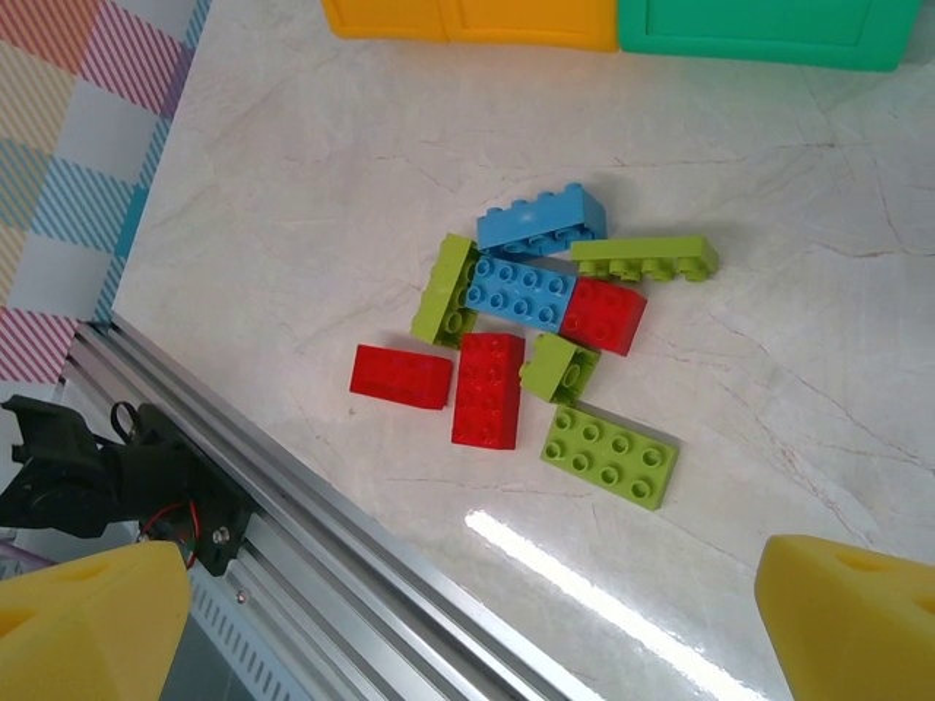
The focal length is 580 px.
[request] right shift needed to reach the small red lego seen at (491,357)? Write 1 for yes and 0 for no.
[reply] 1
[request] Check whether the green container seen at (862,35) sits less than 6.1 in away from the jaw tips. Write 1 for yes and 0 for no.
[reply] 0
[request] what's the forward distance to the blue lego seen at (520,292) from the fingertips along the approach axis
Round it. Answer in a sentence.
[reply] The forward distance from the fingertips along the gripper's axis to the blue lego seen at (520,292) is 0.23 m.
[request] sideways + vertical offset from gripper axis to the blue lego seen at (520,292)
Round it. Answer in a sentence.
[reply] The sideways and vertical offset from the gripper's axis to the blue lego seen at (520,292) is 0.03 m to the right and 0.04 m down.
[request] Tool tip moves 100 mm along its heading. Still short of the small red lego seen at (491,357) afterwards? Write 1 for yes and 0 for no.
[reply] 1
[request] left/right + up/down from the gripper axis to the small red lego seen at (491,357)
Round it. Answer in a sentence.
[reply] In the gripper's own frame, pointing the fingers straight at the small red lego seen at (491,357) calls for a shift of 0.01 m to the right and 0.07 m down.
